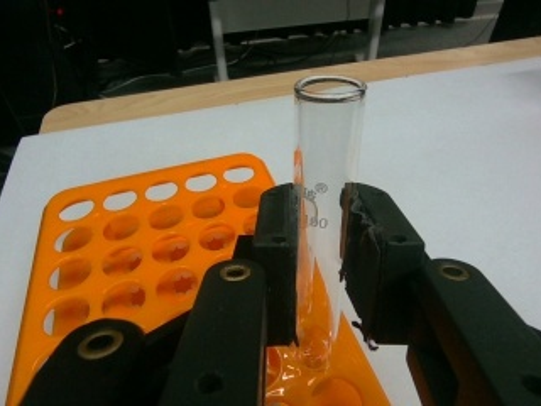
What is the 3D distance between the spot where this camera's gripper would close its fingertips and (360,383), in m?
0.061

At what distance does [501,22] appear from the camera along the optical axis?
51.69 inches

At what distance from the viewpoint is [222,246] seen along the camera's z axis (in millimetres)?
183

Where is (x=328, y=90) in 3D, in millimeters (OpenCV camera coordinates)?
(11, -21, 67)

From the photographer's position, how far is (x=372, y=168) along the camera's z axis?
0.296 meters

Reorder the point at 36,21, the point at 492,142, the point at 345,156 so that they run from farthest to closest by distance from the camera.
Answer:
the point at 36,21, the point at 492,142, the point at 345,156

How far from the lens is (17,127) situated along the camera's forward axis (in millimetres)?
1240

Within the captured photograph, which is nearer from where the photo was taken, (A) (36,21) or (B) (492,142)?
(B) (492,142)

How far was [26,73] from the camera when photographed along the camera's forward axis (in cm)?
117.4

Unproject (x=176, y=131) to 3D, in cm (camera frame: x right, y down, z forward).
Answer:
(-8.6, -6.6, 34.3)

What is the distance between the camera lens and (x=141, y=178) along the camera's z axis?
0.219 m

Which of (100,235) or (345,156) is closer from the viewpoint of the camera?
(345,156)

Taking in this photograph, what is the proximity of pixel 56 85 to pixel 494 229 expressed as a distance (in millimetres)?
1393

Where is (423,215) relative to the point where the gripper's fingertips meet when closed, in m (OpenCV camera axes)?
(0.094, 0.001, 0.142)

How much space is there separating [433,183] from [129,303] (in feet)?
0.754

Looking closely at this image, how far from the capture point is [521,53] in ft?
1.676

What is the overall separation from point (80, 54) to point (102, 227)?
1.696 m

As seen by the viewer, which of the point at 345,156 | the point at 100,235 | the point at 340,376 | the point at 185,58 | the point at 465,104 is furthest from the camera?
the point at 185,58

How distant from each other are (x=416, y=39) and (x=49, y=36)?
1913 mm

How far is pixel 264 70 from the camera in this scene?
188.2cm

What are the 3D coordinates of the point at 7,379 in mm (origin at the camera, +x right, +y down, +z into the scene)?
(-128, 87, 184)

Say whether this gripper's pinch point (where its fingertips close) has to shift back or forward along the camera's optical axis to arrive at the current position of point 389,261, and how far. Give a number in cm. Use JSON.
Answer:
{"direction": "back", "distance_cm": 4.6}

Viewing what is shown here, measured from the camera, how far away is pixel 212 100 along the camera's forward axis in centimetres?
42.4

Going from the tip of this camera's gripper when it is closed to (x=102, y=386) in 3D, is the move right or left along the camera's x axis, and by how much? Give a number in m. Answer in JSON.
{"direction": "left", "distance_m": 0.038}

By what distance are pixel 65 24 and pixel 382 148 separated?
1802 millimetres

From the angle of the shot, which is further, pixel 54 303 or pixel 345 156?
pixel 54 303

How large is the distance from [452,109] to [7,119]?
133.5 centimetres
